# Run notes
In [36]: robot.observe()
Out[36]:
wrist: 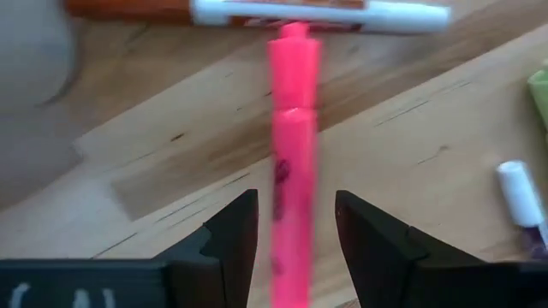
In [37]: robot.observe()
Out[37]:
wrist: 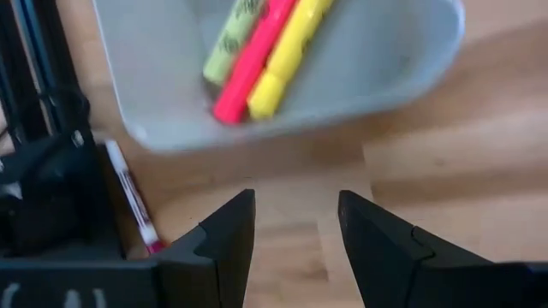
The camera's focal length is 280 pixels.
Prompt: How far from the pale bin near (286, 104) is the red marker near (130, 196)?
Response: About 15.2 cm

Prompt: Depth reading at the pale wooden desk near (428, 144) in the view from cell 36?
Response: About 11.7 cm

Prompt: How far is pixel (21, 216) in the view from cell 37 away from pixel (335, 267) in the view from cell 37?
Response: About 22.0 cm

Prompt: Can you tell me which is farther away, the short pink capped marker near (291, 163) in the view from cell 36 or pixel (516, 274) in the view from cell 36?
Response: The short pink capped marker near (291, 163) in the view from cell 36

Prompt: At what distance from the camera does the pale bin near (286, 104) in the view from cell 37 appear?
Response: About 18.2 cm

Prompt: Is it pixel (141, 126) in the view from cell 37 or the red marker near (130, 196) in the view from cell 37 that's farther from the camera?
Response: The red marker near (130, 196) in the view from cell 37

